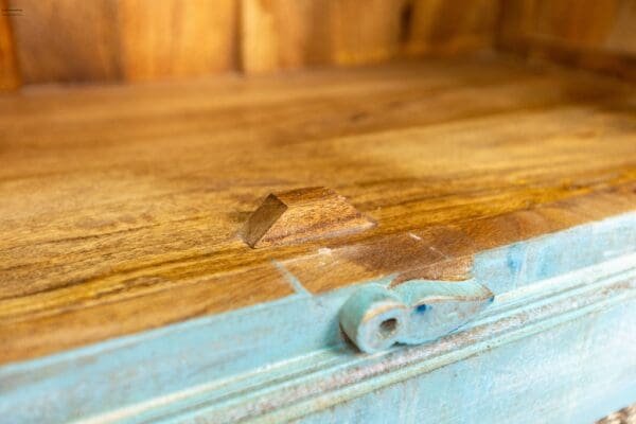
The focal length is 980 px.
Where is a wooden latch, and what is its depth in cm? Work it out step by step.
Pixel: (410, 312)
Edge pixels: (340, 325), (493, 296)
Apparent span = √((493 - 340)² + (325 - 296)²) = 156 px
Real span ≈ 5.8 cm
Distance = focal length × real span / apparent span = 980 × 5.8 / 156 = 36.4 cm
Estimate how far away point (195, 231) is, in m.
0.402
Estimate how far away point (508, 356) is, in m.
0.410
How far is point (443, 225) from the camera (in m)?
0.409
